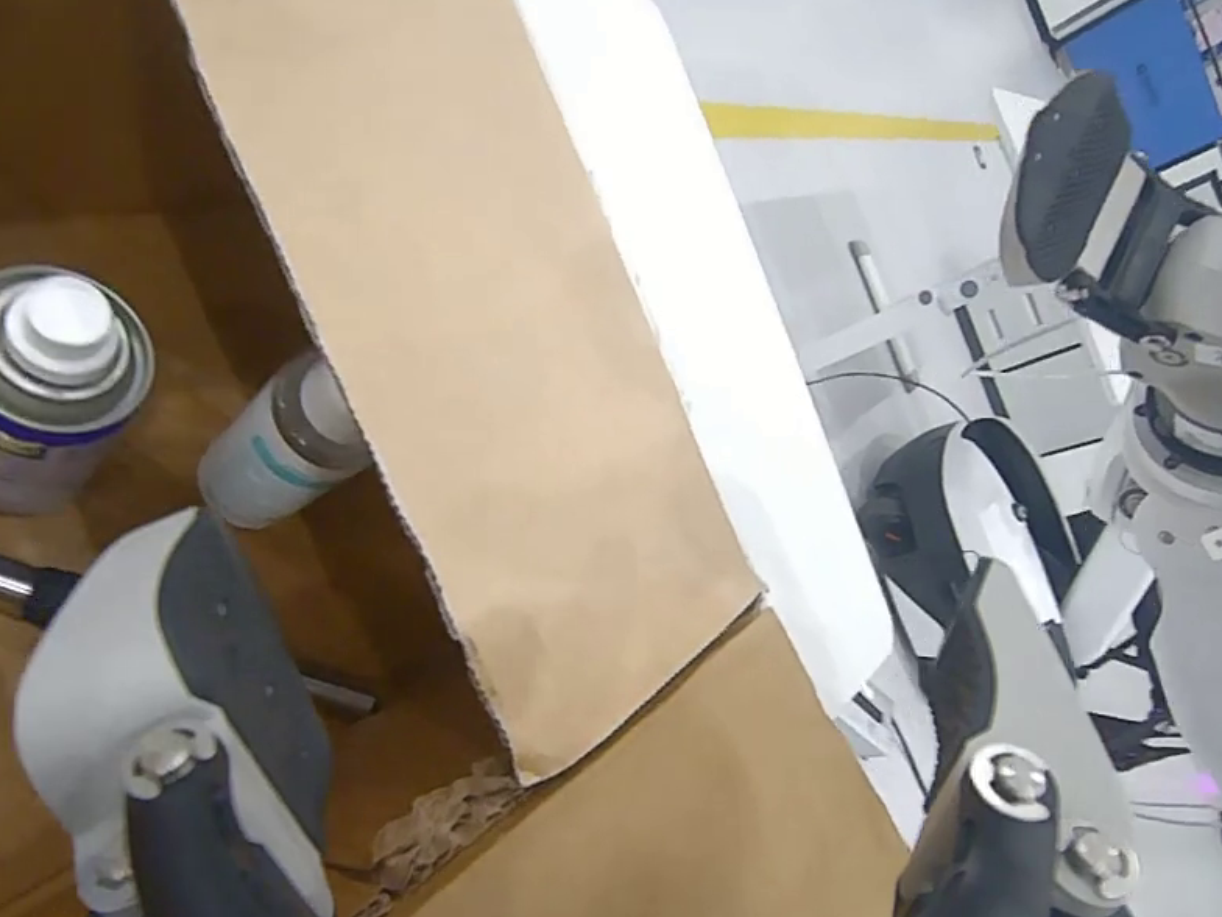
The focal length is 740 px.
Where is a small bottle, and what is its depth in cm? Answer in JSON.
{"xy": [293, 442], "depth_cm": 22.3}
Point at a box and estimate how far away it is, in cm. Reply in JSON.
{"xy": [271, 103], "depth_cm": 16.4}
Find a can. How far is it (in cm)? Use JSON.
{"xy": [44, 356], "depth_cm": 16.7}
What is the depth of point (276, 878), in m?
0.076
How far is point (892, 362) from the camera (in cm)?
230.5
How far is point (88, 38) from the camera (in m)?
0.195
